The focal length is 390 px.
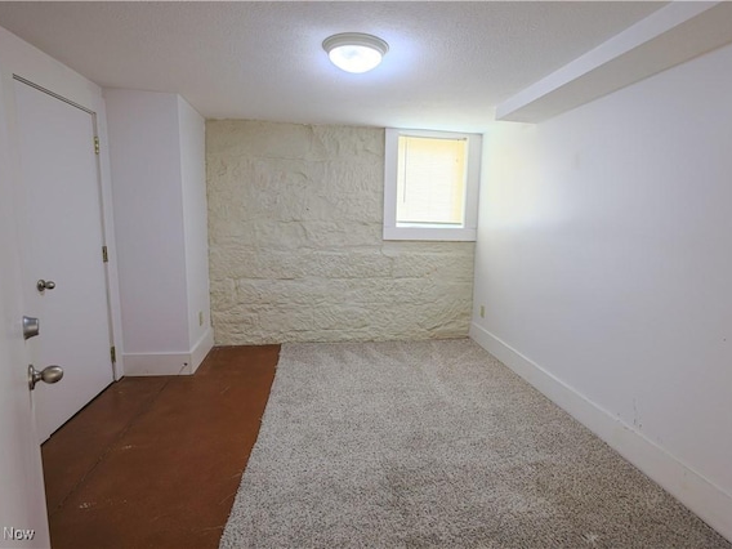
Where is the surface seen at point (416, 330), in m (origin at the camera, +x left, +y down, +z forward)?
(-0.53, 0.58, 4.03)

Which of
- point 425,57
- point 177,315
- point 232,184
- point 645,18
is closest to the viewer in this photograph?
point 645,18

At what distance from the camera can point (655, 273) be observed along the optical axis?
190cm

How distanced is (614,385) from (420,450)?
1.15 metres

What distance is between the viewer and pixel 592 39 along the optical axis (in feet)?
5.83

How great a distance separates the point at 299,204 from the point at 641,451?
308 centimetres

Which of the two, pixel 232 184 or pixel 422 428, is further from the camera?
pixel 232 184

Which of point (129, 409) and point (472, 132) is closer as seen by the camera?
point (129, 409)

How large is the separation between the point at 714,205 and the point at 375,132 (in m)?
2.73

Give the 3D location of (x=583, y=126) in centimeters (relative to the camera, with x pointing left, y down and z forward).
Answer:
(-134, -91, 240)

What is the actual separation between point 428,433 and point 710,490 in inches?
50.2

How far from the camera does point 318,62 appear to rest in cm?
213

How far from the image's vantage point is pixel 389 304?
3.95m

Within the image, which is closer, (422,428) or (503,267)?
(422,428)

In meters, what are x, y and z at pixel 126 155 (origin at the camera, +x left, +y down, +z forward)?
(1.70, -0.85, 2.84)

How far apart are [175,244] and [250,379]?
1.17 m

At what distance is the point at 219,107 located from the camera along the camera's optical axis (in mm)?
3130

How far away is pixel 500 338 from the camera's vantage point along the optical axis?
11.5ft

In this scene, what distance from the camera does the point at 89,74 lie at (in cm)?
245

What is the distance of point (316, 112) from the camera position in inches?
126

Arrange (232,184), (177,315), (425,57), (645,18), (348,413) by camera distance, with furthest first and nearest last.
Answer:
(232,184) > (177,315) > (348,413) > (425,57) > (645,18)

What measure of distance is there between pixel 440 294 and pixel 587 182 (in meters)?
1.91

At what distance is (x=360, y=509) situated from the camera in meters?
1.69
